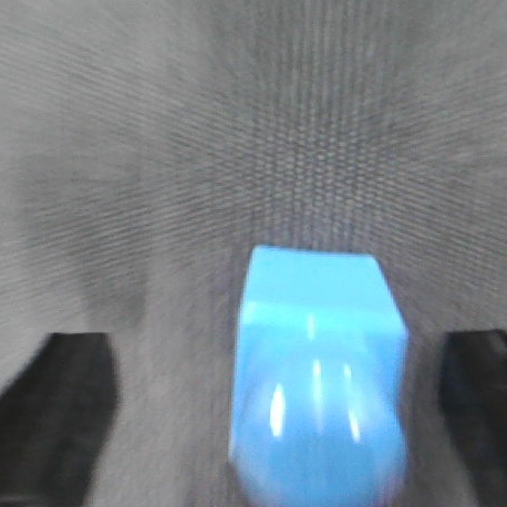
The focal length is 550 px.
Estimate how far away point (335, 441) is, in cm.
8.8
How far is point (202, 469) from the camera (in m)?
0.142
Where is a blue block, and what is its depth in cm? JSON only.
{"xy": [317, 441], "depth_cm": 8.9}
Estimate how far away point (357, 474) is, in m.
0.090
